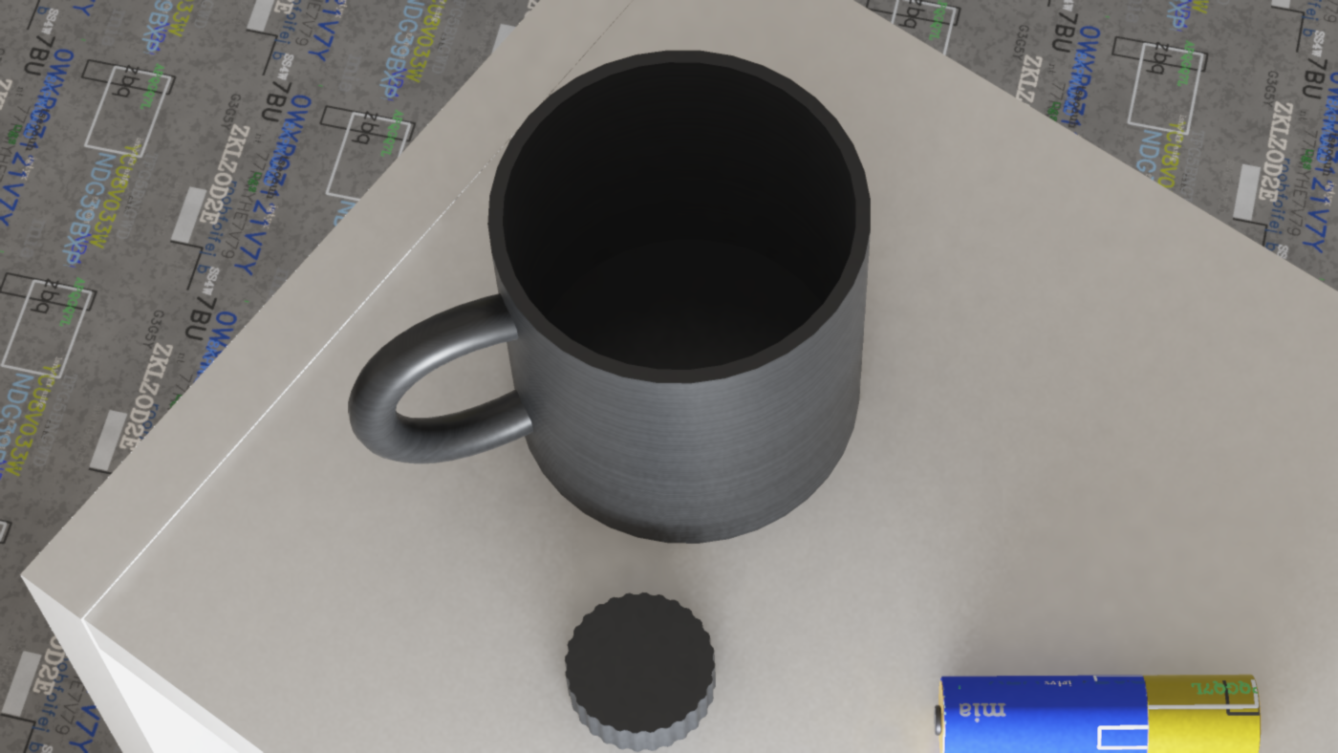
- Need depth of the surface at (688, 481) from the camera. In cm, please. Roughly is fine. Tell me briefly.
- Approximately 62 cm.
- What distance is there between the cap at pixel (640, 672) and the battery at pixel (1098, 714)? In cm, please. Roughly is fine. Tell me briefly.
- Looks like 10 cm.
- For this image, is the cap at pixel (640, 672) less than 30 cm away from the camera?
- no
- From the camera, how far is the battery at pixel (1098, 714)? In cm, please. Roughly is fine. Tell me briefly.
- Around 61 cm.
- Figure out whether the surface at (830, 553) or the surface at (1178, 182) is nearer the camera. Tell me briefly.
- Should be the surface at (830, 553).
